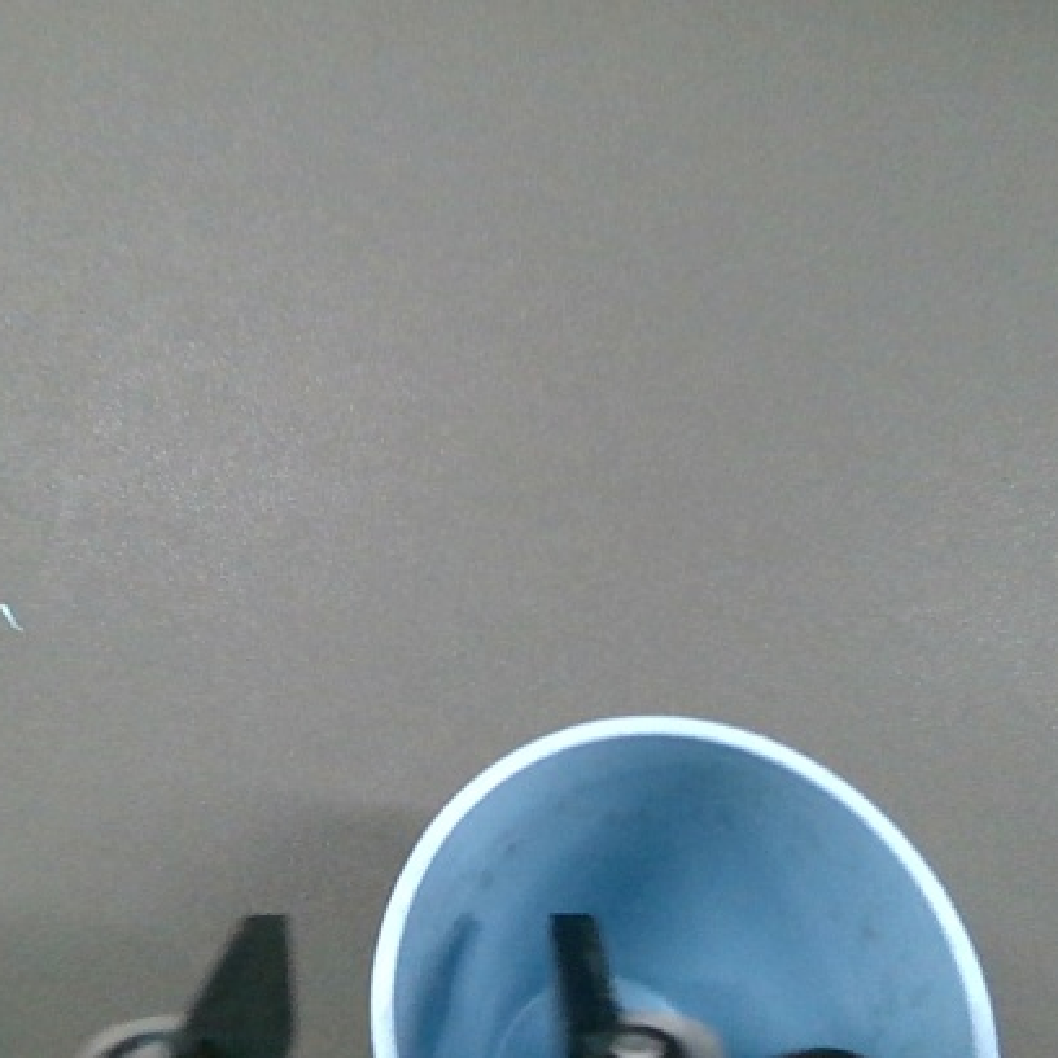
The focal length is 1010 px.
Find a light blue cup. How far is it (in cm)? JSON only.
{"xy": [766, 908], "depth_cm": 16.5}
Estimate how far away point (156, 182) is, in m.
0.256
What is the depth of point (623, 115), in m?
0.255
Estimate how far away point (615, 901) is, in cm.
18.6
